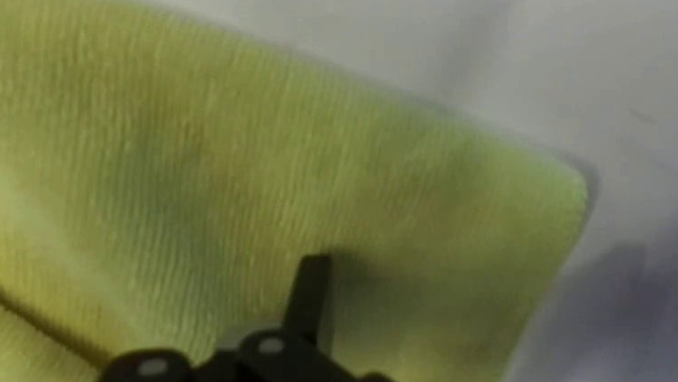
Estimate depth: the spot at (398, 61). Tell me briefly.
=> Estimated at 154 millimeters.
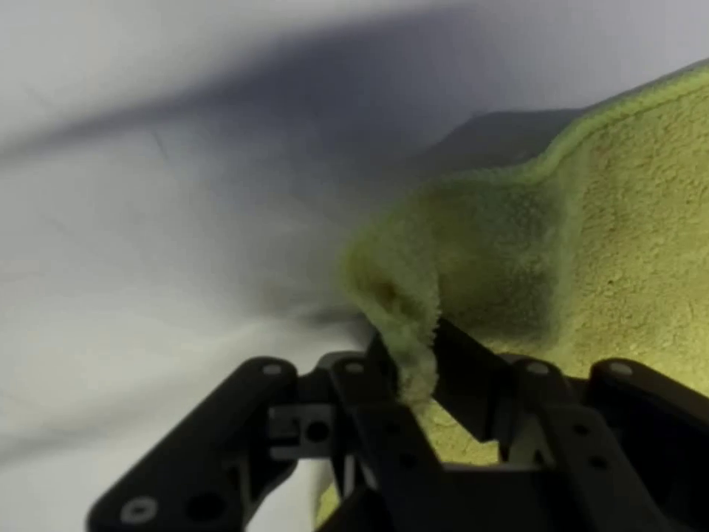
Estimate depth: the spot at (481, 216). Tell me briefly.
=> Estimated at 158 millimeters.
